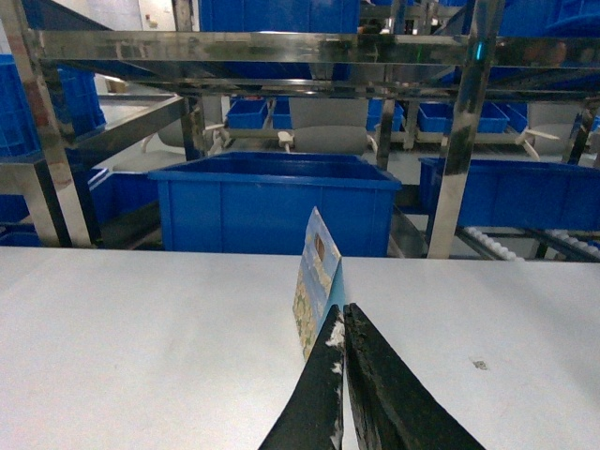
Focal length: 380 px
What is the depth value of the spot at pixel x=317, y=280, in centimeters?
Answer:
roughly 42.3cm
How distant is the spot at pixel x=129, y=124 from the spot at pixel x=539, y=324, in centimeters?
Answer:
roughly 92.3cm
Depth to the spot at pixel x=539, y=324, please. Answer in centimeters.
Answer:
roughly 51.6cm
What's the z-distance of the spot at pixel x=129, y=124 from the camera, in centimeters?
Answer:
roughly 89.6cm
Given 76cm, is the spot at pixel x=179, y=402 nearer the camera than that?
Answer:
yes
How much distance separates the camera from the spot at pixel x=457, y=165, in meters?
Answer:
roughly 0.589m
